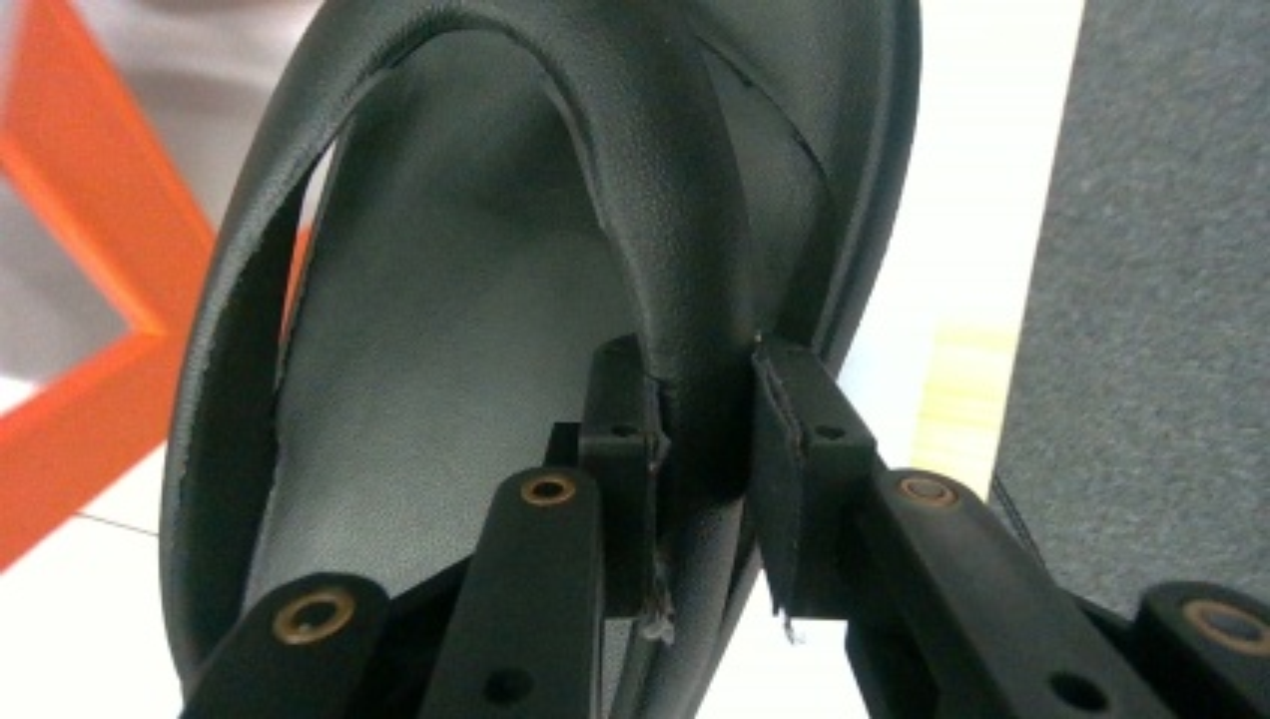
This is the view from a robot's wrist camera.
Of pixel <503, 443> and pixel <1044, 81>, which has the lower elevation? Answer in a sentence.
The one that's lower is pixel <1044, 81>.
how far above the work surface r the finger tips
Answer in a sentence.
The fingertips are 0.15 m off the work surface.
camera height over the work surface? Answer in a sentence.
The lens's height over the work surface is 0.26 m.
